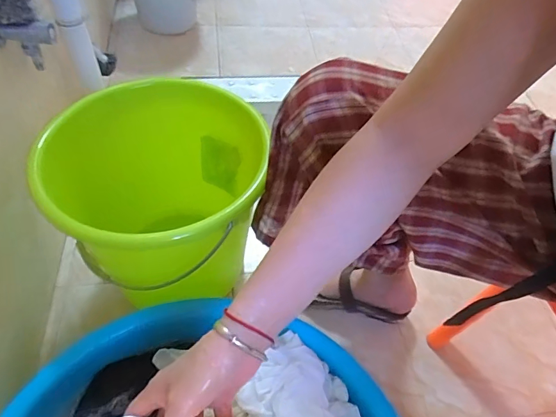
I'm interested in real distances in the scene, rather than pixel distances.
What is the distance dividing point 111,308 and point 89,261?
215 millimetres

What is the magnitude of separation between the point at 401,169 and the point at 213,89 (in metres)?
0.405

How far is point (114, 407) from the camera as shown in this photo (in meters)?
0.526

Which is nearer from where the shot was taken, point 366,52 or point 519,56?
point 519,56

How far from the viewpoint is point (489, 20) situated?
0.827 ft

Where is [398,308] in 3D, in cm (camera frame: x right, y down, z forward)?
(21.2, 17.6, 71.4)

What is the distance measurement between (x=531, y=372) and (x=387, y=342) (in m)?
0.258

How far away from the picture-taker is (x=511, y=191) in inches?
16.69

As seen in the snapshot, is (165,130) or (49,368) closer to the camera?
(49,368)

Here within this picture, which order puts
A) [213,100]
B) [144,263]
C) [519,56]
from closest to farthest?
[519,56] < [144,263] < [213,100]

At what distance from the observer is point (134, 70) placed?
1.147 m

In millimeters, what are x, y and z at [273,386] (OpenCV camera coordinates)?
(-6, 214, 489)

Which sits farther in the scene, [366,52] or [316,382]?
[366,52]

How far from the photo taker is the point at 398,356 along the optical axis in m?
0.695

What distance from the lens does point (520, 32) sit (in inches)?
9.58

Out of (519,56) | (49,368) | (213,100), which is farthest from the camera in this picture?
(213,100)

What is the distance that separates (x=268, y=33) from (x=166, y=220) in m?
0.799

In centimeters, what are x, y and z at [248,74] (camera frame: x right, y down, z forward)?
(-8.5, -39.3, 119.4)

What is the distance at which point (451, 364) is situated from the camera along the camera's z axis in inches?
28.02

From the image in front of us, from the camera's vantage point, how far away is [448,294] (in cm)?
78.2

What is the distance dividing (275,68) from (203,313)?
0.891 m

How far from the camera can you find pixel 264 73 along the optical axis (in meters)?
1.185

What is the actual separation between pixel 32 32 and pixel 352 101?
1.588 ft
